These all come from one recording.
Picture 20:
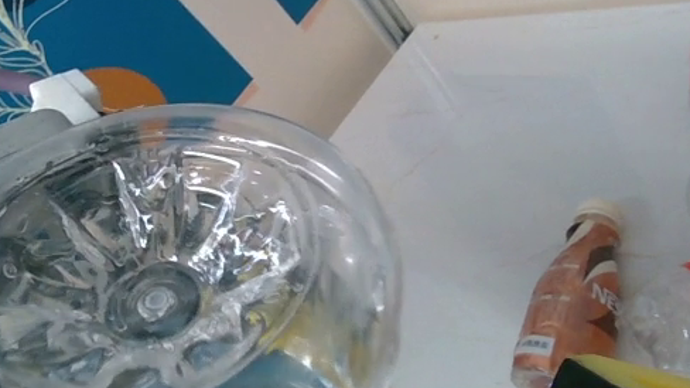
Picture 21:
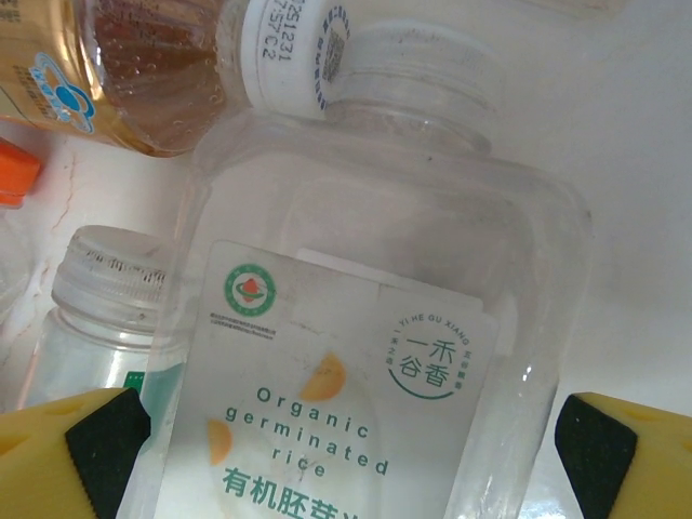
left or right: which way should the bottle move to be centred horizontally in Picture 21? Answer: Right
